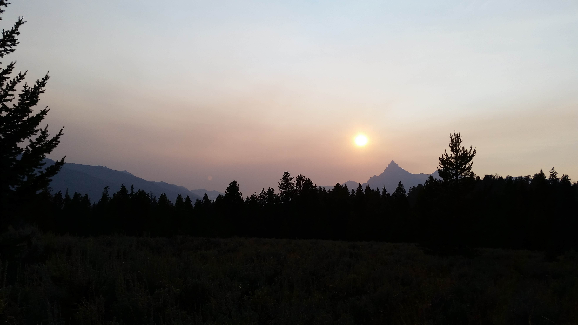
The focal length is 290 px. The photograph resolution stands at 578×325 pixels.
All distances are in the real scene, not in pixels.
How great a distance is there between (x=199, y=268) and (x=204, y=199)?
66.4 metres

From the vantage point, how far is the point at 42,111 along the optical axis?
27.0 ft

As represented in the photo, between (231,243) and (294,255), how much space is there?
5.59 meters

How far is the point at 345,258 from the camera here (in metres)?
11.5

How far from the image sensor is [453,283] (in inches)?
274

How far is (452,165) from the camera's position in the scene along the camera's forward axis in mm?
18062

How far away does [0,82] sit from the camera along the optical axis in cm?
787

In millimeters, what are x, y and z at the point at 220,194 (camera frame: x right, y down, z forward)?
(-15676, 7305, 67500)

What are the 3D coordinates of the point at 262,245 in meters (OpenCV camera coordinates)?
(-1.44, 4.58, 16.06)

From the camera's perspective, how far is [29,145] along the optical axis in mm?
8031

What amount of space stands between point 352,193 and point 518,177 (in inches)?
1338

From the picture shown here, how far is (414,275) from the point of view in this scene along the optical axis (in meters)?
8.44

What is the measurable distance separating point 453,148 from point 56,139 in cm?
1940

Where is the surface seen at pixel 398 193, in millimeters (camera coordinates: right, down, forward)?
(23799, 6788, 63812)

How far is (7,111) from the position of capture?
25.9ft

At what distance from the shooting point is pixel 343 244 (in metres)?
20.2
